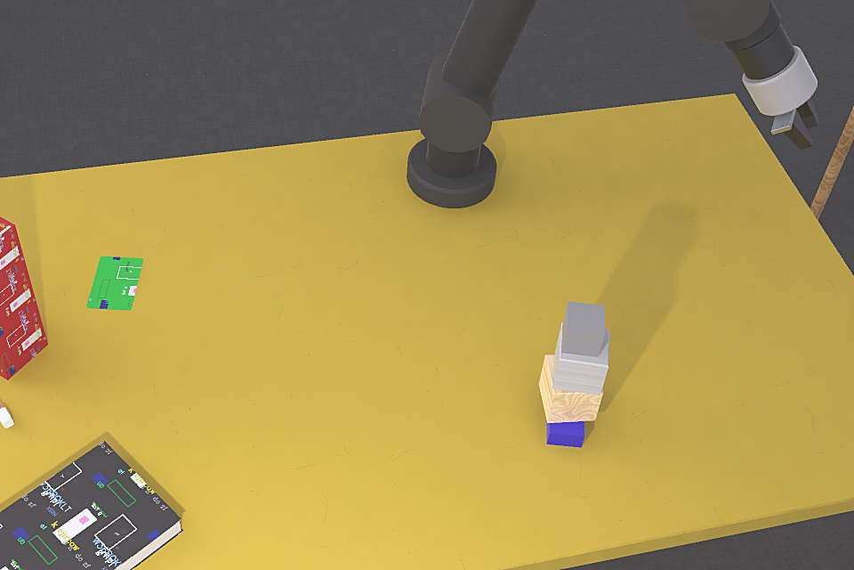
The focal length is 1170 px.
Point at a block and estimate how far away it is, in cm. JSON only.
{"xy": [583, 329], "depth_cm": 122.3}
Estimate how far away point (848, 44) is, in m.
3.301
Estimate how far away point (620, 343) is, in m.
1.435
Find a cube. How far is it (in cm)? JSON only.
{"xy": [581, 369], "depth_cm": 125.2}
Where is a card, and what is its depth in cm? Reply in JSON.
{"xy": [115, 283], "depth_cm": 144.5}
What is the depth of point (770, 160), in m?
1.682
